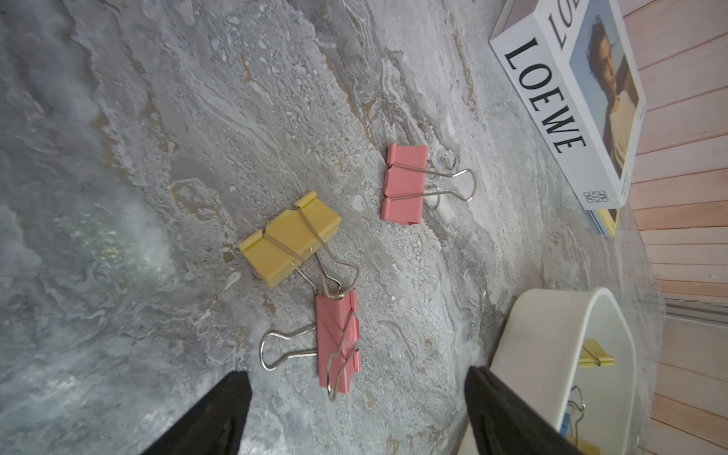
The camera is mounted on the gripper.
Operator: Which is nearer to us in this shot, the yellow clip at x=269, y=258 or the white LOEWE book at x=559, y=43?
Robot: Closer: the yellow clip
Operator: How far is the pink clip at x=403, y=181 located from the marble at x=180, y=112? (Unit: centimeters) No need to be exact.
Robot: About 13 cm apart.
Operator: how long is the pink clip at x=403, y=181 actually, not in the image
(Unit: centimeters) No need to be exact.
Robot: I make the pink clip at x=403, y=181 about 5 cm.
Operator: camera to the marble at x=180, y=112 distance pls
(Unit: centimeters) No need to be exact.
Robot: Around 12 cm.
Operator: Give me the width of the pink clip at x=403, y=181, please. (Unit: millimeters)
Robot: 27 mm or so.
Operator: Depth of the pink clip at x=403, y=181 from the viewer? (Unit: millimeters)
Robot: It's about 174 mm away.
